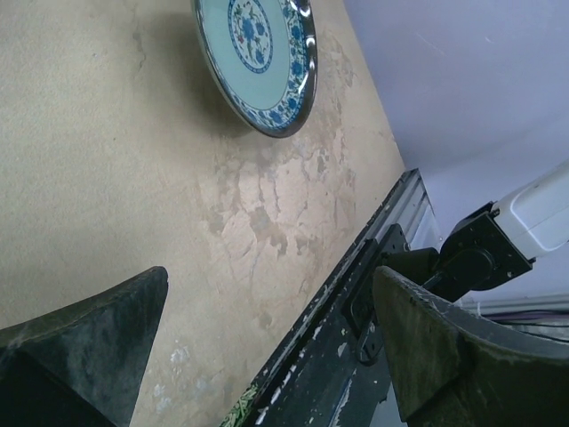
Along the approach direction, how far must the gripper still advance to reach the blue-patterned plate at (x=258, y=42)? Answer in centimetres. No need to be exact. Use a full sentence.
Moving straight along its axis, the tool tip reaches the level of the blue-patterned plate at (x=258, y=42) after 18 cm.
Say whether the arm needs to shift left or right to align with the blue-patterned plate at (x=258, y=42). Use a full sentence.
For alignment with the blue-patterned plate at (x=258, y=42), the direction of travel is left.
